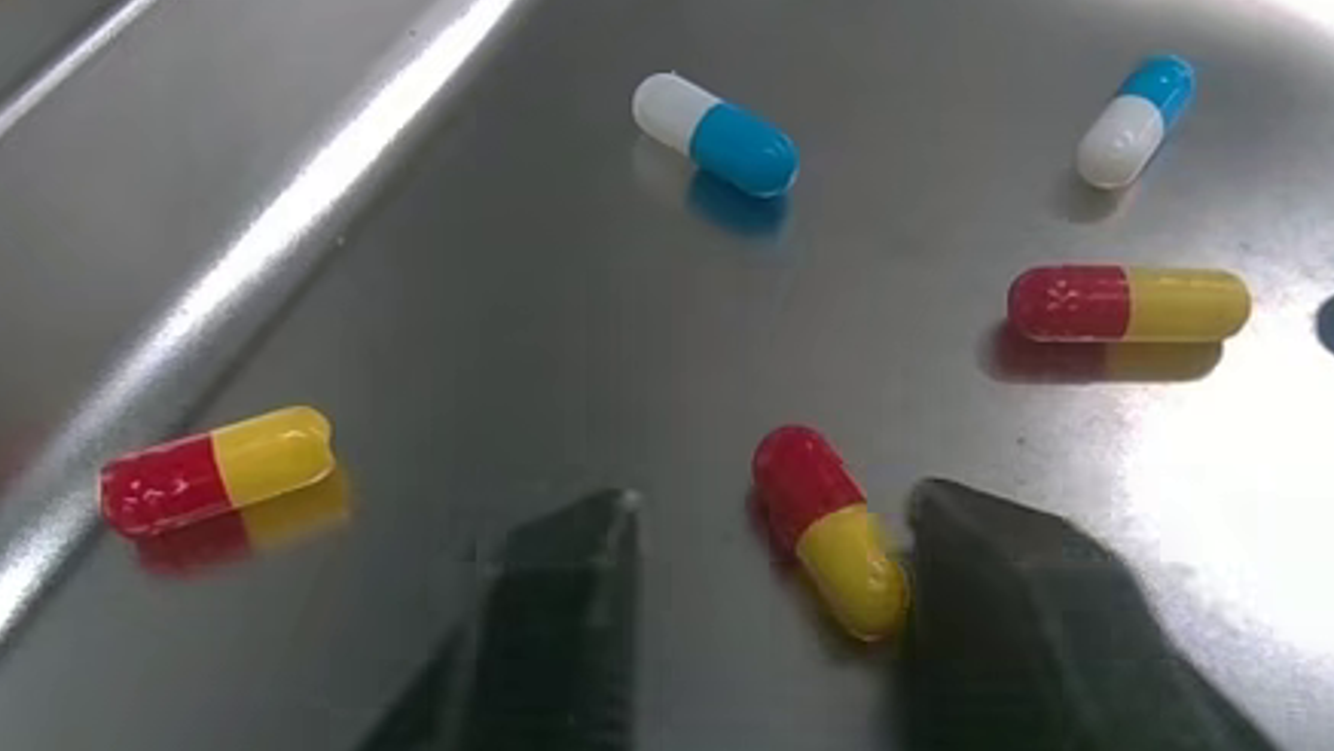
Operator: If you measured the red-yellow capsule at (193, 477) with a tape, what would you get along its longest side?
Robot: 2.0 centimetres.
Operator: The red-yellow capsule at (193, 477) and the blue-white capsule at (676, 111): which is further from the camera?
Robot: The blue-white capsule.
